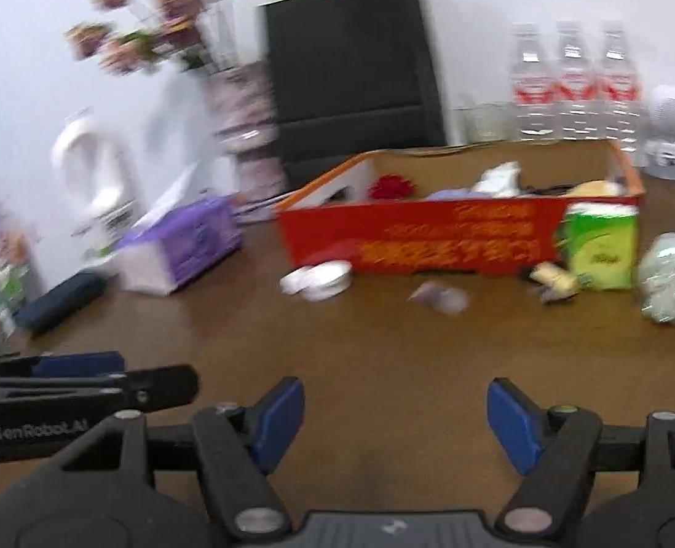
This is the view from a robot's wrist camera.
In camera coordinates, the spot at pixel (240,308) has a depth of 42 centimeters.
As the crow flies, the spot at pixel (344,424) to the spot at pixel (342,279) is 17 centimeters.
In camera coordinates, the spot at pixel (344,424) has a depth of 25 centimeters.
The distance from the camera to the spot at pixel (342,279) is 40 centimeters.
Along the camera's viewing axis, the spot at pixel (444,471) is 20 centimeters out.
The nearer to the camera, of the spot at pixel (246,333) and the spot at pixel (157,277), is the spot at pixel (246,333).
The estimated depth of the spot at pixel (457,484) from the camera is 19 centimeters.
